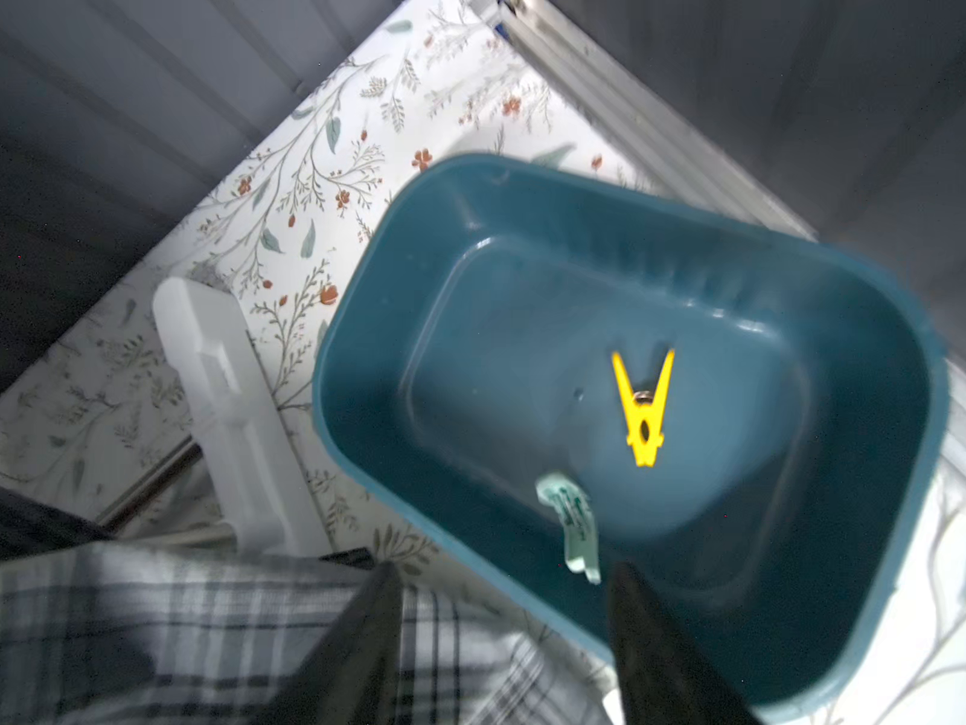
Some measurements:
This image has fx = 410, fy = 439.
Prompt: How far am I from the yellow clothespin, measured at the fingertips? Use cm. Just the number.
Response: 13.5

